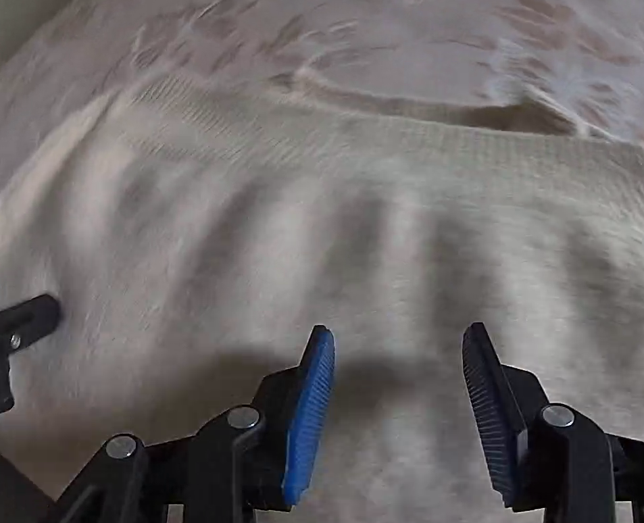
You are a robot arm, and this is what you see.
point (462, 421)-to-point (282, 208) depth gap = 0.072 m.
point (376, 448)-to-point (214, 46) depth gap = 0.179 m.
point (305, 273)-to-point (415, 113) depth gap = 0.039 m.
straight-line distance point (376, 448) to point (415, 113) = 0.192 m.
